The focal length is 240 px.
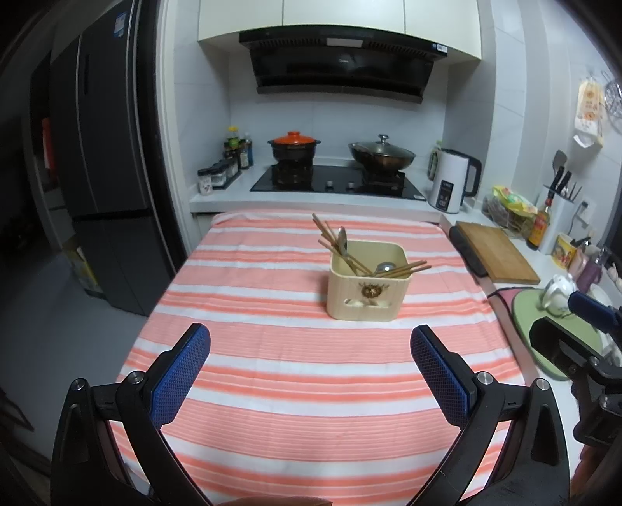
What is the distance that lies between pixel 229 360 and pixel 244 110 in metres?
1.304

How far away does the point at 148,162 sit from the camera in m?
0.721

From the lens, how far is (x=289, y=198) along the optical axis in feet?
2.937

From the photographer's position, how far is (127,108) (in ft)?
1.955

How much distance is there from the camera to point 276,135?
1.251 meters

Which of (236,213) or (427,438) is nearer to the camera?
(427,438)

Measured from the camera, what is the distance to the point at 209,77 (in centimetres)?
83.8

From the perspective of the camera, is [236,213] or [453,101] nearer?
[236,213]

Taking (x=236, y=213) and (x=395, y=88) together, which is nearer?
(x=236, y=213)

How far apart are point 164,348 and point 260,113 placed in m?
1.266

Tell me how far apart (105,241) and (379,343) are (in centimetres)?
140.9

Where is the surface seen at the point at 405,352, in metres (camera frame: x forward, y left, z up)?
(0.426, -0.193, -0.190)

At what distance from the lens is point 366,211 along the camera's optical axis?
2.809 feet

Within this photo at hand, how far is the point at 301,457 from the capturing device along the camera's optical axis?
0.268m

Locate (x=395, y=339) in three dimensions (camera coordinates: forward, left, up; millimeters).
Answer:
(454, -180, -168)

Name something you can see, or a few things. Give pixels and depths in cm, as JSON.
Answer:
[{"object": "striped cloth", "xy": [296, 389], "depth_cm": 37.0}, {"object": "cream holder", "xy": [367, 286], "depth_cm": 43.6}]

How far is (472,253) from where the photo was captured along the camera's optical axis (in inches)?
23.98

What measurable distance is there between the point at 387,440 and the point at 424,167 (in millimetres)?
1427
